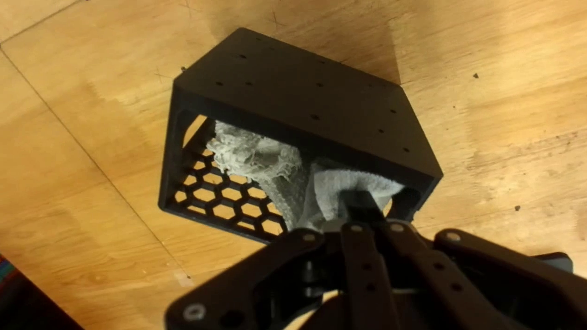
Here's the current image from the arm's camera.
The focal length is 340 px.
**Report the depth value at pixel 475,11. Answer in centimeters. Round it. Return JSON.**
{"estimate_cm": 24}

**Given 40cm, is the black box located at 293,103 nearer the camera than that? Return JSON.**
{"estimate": true}

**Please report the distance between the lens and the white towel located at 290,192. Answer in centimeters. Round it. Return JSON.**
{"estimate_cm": 21}

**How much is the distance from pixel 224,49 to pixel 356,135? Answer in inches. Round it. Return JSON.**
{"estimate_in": 4}

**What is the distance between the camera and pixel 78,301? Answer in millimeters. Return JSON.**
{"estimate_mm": 488}

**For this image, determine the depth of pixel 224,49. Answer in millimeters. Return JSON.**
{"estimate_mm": 211}

